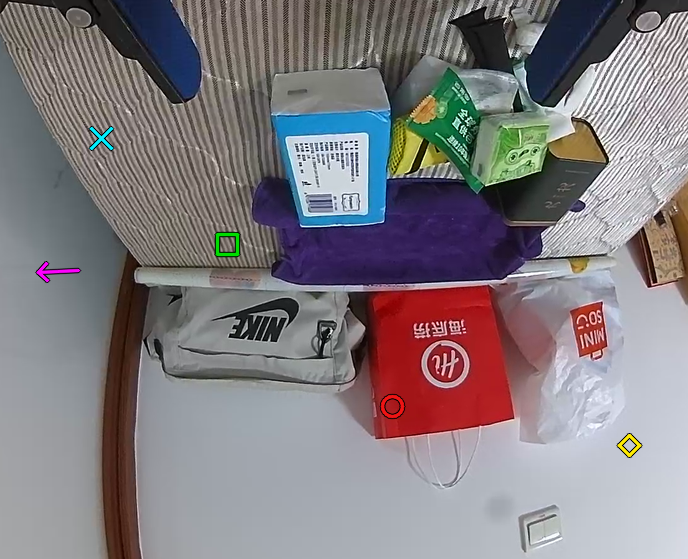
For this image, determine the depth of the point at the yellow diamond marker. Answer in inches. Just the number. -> 25.3
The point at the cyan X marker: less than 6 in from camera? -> no
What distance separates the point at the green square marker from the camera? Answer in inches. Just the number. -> 21.5
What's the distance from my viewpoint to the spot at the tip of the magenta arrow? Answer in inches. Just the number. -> 17.9
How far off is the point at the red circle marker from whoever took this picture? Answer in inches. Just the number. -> 23.8
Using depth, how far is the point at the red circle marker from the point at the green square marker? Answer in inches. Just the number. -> 14.2
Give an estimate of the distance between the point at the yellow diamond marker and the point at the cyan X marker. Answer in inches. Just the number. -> 43.3
